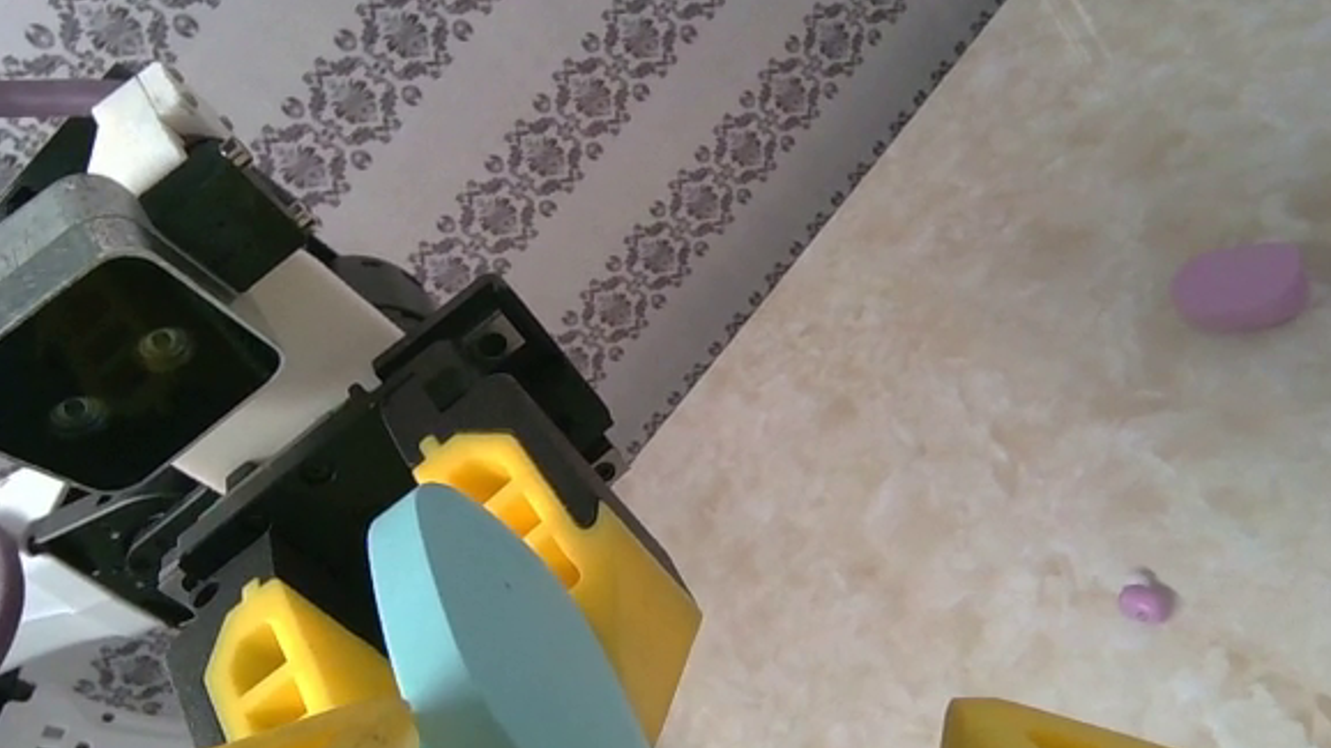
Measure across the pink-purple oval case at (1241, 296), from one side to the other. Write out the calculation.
Physical span ≈ 4.6 cm
Edges: (1232, 246), (1249, 332)
Span in pixels = √((1249 - 1232)² + (332 - 246)²) = 88 px
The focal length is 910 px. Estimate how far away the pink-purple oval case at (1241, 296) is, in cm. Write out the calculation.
Distance from the camera = focal length · physical span / span in pixels = 910 · 4.6 / 88 = 47.6 cm
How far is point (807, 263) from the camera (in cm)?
75.8
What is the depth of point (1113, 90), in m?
0.616
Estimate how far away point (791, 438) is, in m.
0.658
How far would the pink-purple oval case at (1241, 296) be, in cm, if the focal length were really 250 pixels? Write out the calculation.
Distance from the camera = focal length · physical span / span in pixels = 250 · 4.6 / 88 = 13.1 cm
